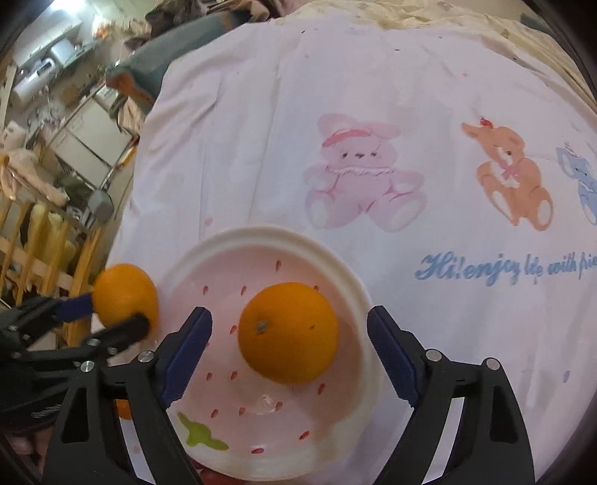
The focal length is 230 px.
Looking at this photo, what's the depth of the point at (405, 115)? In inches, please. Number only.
8.0
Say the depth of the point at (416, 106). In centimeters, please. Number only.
20.2
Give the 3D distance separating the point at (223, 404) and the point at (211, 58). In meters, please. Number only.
0.560
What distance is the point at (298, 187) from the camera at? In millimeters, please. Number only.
206
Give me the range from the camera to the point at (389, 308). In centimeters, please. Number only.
13.9
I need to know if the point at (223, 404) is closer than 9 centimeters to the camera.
No.
